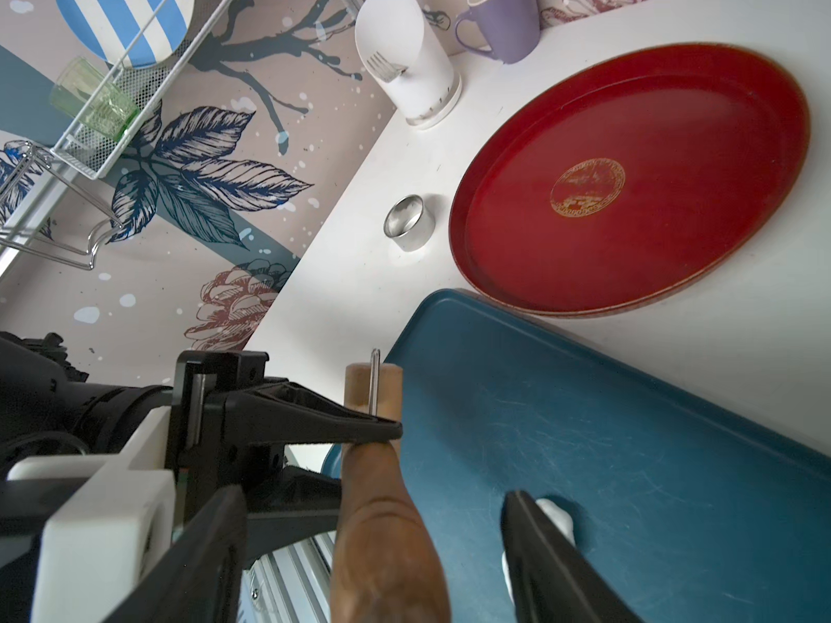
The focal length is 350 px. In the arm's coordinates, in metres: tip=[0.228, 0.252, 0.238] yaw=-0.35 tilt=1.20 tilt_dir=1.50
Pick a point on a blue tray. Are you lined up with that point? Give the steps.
Blue tray: pixel (728, 526)
Spot straight below the gripper: (581, 557)
Error right in the picture ~ 0.086 m
Error up in the picture ~ 0.012 m
Picture right, in the arm's axes = (cos(yaw), sin(yaw)) = (cos(-0.35), sin(-0.35)) = (0.939, -0.343)
Picture up, in the arm's axes = (-sin(yaw), cos(yaw)) = (0.343, 0.939)
Move = error right * picture right + error up * picture up = 0.086 * (0.939, -0.343) + 0.012 * (0.343, 0.939) = (0.085, -0.018) m
New position = tip + move = (0.228, 0.252) + (0.085, -0.018) = (0.313, 0.234) m
Length of the move = sqrt(0.085**2 + (-0.018)**2) = 0.087 m
Lined up (within 0.02 m)? 0.087 >= 0.02, so no
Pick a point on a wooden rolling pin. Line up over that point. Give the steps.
Wooden rolling pin: pixel (389, 585)
Spot straight below the gripper: (581, 557)
Error right in the picture ~ 0.012 m (as if seen from straight overhead; perspective puts the point's pixel left of the landing spot)
Error up in the picture ~ -0.016 m
Picture right, in the arm's axes = (cos(yaw), sin(yaw)) = (cos(-0.35), sin(-0.35)) = (0.939, -0.343)
Picture up, in the arm's axes = (-sin(yaw), cos(yaw)) = (0.343, 0.939)
Move = error right * picture right + error up * picture up = 0.012 * (0.939, -0.343) + (-0.016) * (0.343, 0.939) = (0.006, -0.019) m
New position = tip + move = (0.228, 0.252) + (0.006, -0.019) = (0.234, 0.233) m
Length of the move = sqrt(0.006**2 + (-0.019)**2) = 0.01992 m
Lined up before the move (within 0.02 m)? 0.01992 < 0.02, so yes
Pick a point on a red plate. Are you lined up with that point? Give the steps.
Red plate: pixel (642, 167)
Spot straight below the gripper: (581, 557)
Error right in the picture ~ 0.146 m
Error up in the picture ~ 0.292 m
Picture right, in the arm's axes = (cos(yaw), sin(yaw)) = (cos(-0.35), sin(-0.35)) = (0.939, -0.343)
Picture up, in the arm's axes = (-sin(yaw), cos(yaw)) = (0.343, 0.939)
Move = error right * picture right + error up * picture up = 0.146 * (0.939, -0.343) + 0.292 * (0.343, 0.939) = (0.237, 0.224) m
New position = tip + move = (0.228, 0.252) + (0.237, 0.224) = (0.465, 0.476) m
Length of the move = sqrt(0.237**2 + 0.224**2) = 0.326 m
Lined up (within 0.02 m)? 0.326 >= 0.02, so no
